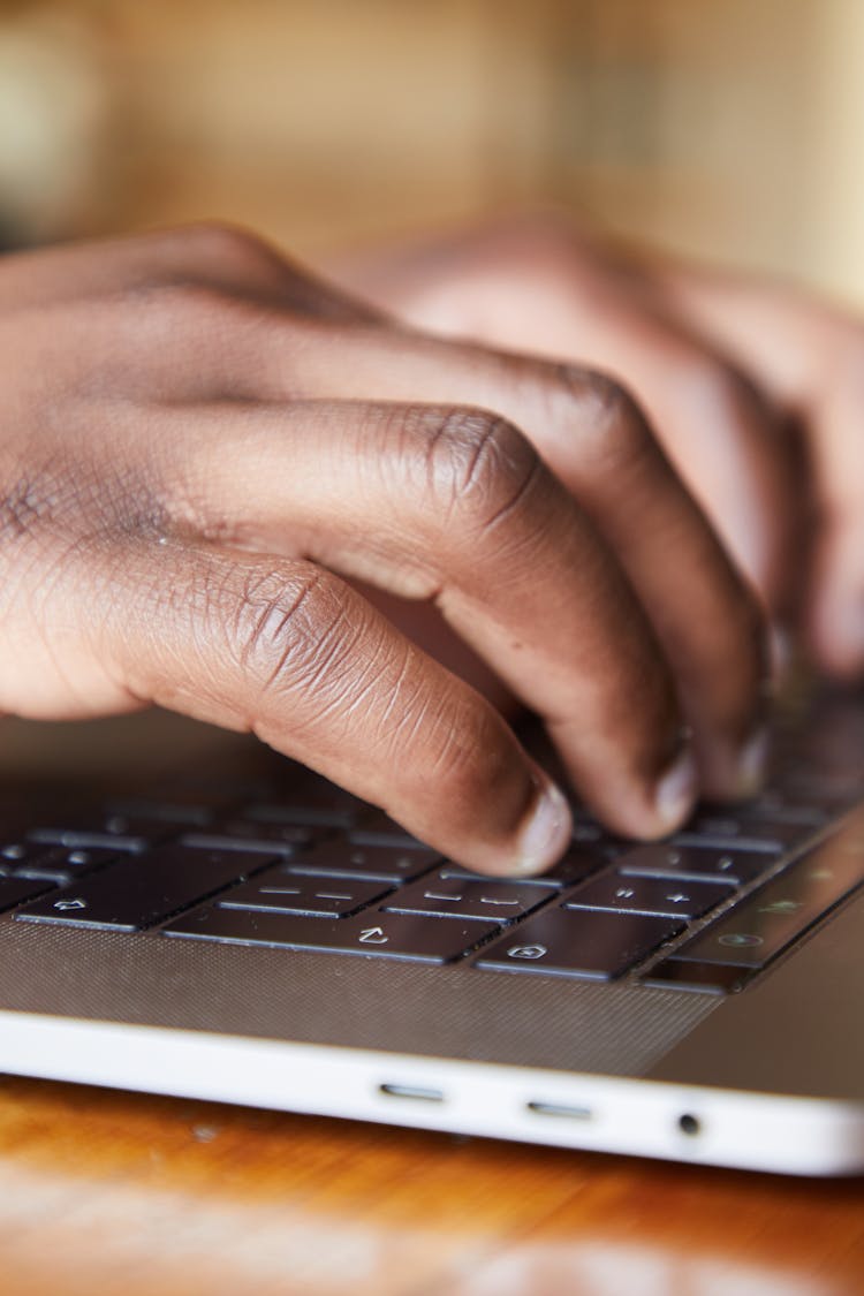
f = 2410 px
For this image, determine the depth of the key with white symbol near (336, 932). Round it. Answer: 26 centimetres
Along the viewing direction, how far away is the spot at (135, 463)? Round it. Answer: 29 centimetres
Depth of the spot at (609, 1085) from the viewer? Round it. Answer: 22 centimetres
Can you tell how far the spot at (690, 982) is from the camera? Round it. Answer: 24 centimetres
